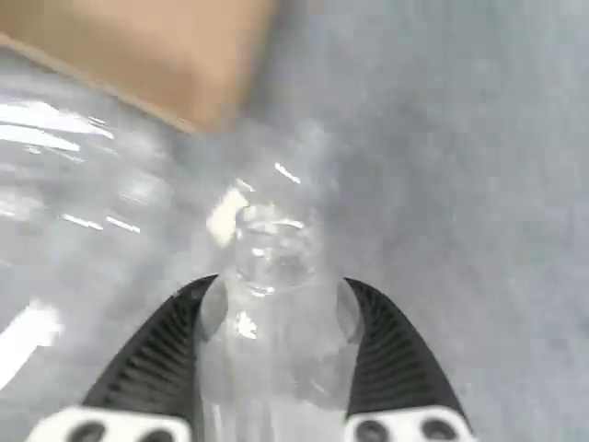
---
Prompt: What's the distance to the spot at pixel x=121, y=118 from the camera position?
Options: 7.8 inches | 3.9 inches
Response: 7.8 inches

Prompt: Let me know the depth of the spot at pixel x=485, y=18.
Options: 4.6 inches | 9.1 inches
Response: 9.1 inches

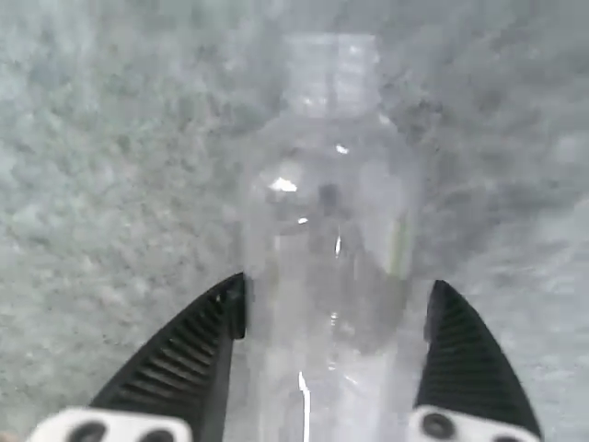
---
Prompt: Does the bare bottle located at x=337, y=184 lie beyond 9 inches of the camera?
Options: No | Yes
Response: No

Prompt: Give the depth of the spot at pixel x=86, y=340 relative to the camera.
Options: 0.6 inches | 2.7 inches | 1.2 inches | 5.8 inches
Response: 5.8 inches

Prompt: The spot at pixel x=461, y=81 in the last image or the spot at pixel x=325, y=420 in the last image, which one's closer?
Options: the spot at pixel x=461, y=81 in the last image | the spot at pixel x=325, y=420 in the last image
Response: the spot at pixel x=461, y=81 in the last image

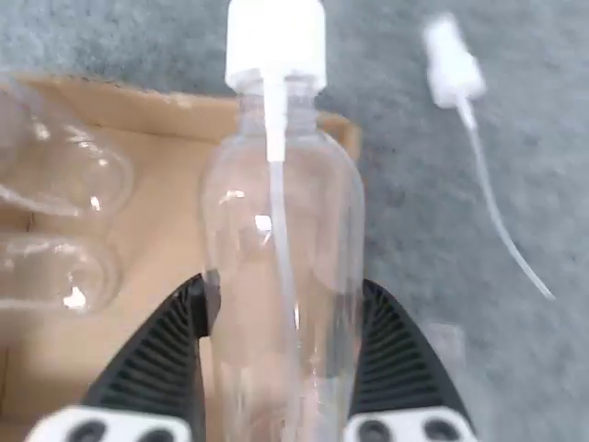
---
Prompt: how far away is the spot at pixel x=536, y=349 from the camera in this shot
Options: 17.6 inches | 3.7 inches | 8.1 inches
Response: 8.1 inches

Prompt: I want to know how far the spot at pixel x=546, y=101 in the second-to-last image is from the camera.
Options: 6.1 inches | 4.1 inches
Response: 4.1 inches

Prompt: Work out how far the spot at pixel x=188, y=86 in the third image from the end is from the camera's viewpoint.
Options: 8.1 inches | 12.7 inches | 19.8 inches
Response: 8.1 inches

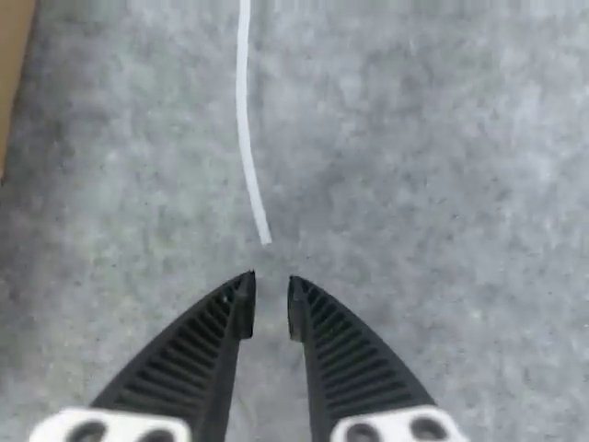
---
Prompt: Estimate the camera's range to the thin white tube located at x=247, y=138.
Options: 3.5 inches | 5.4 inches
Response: 5.4 inches

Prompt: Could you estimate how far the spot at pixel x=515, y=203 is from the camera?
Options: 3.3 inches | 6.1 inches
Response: 6.1 inches

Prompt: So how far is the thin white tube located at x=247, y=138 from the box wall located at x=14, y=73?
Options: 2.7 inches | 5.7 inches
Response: 2.7 inches

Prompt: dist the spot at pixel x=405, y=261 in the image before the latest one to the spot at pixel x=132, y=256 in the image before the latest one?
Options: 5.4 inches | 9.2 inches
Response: 5.4 inches

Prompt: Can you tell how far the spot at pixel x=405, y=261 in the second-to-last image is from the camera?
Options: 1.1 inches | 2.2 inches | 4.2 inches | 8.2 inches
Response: 8.2 inches

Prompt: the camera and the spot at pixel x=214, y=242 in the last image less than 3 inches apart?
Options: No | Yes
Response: No

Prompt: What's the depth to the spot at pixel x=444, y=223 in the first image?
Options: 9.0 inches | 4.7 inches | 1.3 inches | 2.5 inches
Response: 9.0 inches

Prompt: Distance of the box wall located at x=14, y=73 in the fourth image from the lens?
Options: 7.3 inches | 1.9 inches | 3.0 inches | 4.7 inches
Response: 4.7 inches

